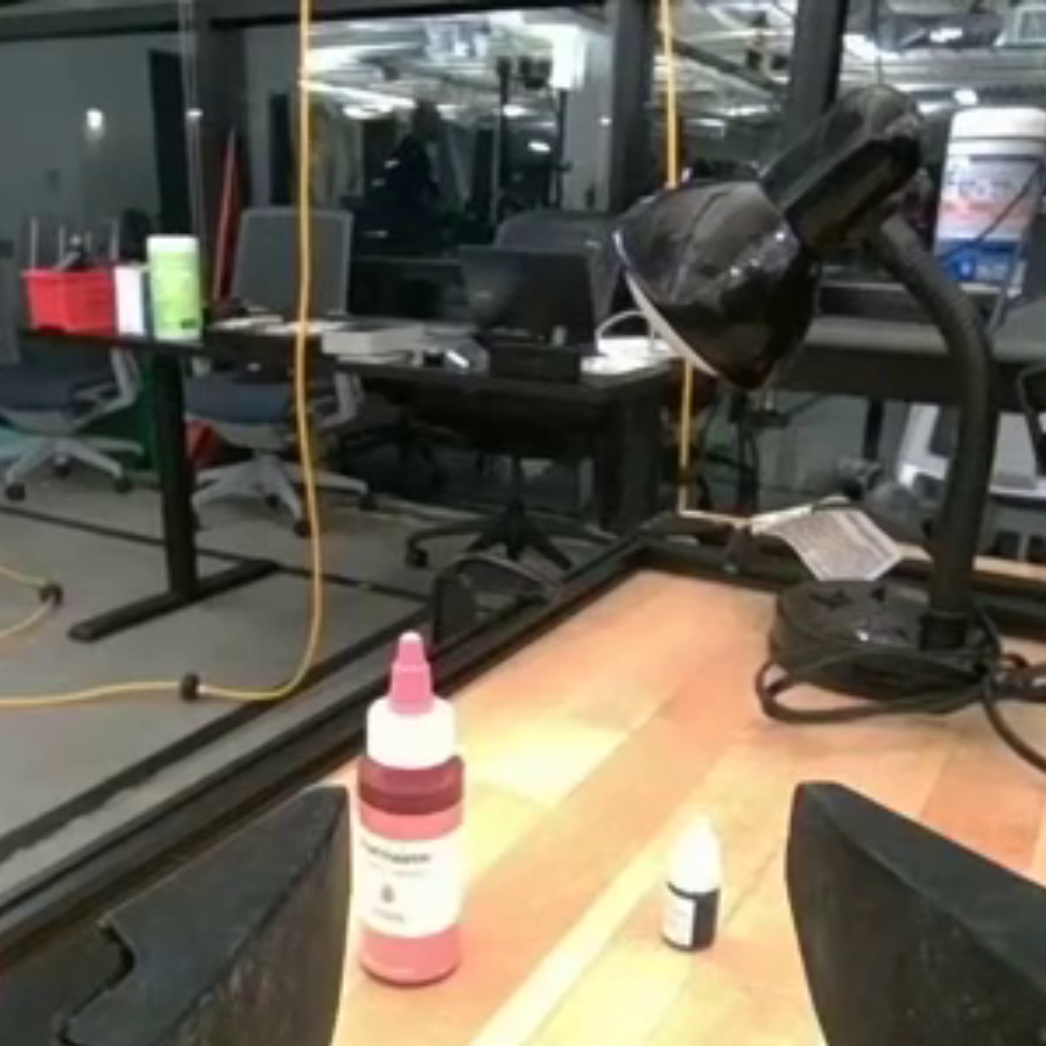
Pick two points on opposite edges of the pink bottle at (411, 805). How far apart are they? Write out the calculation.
True size ≈ 11.9 cm
Edge pixels: (411, 634), (411, 984)
Apparent size = 984 - 634 = 350 px
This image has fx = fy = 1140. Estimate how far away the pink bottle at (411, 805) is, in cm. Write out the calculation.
Depth = focal length × true size / apparent size = 1140 × 11.9 / 350 = 38.8 cm
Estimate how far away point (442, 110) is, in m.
3.873
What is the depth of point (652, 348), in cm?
235.6
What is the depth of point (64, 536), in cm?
372.5
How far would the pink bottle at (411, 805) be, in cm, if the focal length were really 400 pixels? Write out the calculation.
Depth = focal length × true size / apparent size = 400 × 11.9 / 350 = 13.6 cm
